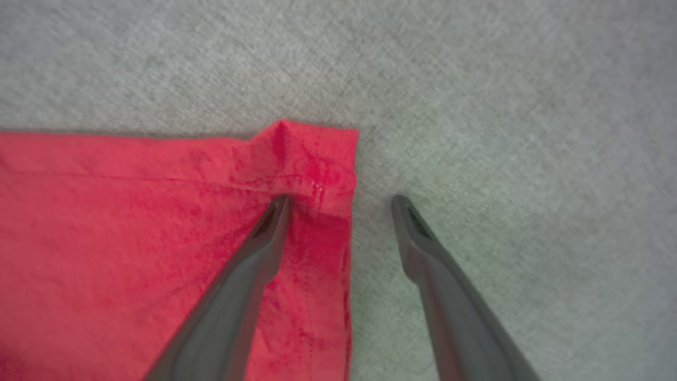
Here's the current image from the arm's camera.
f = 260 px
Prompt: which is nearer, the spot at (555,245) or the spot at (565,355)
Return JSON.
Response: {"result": "spot at (555,245)"}

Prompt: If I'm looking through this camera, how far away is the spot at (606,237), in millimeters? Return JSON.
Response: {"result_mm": 87}

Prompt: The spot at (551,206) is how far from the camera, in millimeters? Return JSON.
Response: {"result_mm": 85}

